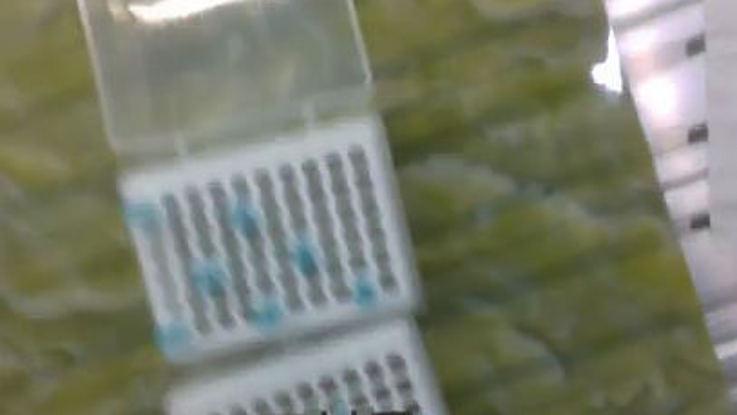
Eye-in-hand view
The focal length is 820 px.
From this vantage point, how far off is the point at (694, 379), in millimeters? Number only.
408
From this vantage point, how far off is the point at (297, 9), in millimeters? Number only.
399
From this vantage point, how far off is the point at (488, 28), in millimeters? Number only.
397
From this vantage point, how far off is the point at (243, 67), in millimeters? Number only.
402
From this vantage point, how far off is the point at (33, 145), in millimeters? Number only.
409
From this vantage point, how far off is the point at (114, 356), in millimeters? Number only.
418
